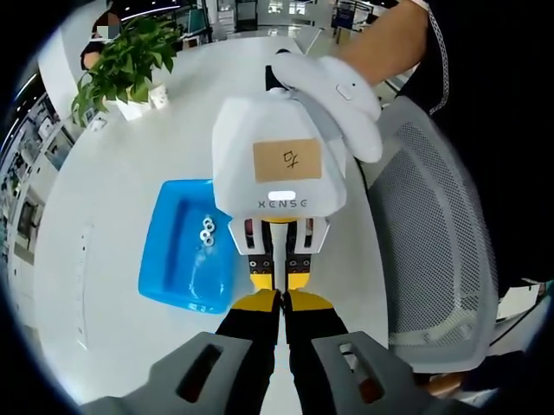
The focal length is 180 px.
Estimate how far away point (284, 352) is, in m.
0.181
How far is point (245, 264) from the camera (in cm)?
23.6
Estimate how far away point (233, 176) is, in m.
0.067
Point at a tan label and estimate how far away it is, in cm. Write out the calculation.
Pixel: (293, 159)
Edges: (254, 162), (320, 158)
Size in pixels = √((320 - 254)² + (162 - 158)²) = 66 px
Actual size ≈ 2.4 cm
Depth = focal length · actual size / size in pixels = 180 · 2.4 / 66 = 6.5 cm
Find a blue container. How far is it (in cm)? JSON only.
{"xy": [185, 274], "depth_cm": 22.1}
